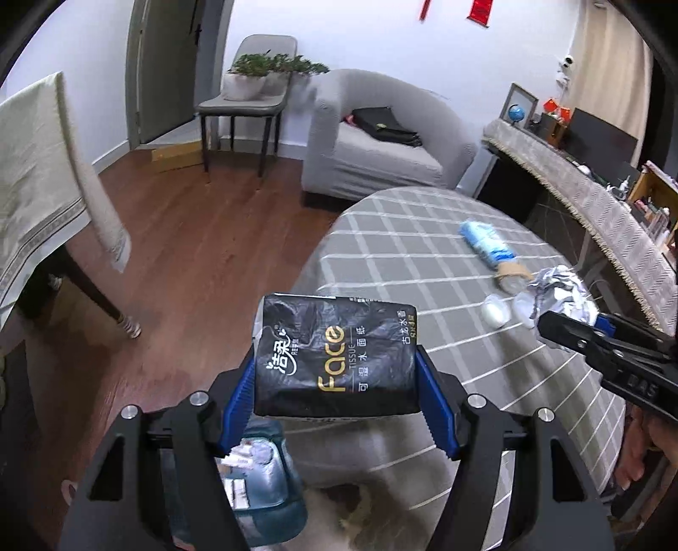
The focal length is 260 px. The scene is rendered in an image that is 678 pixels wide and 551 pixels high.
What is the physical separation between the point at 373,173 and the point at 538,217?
123.3 centimetres

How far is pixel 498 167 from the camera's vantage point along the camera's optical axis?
121.8 cm

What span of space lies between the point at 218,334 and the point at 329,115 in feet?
2.741

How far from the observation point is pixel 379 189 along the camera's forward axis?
3.452 ft

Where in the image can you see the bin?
(263,479)

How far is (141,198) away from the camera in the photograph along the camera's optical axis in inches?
40.44

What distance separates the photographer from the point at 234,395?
0.247ft

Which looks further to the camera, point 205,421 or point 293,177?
point 293,177

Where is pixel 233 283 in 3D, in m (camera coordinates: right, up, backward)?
(-0.345, -0.008, -0.816)

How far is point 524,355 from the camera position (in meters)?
0.190

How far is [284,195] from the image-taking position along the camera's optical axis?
122.8 cm

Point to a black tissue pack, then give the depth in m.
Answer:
(334, 352), 0.104 m

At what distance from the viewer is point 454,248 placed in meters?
0.275

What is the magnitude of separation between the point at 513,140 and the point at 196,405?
5.487 feet

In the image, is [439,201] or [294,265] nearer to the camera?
[439,201]

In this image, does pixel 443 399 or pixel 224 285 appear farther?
pixel 224 285

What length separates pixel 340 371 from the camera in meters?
0.100

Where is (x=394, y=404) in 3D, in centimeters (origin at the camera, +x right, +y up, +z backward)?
(2.4, -5.1, -9.8)

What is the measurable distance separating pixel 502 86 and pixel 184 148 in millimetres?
2044
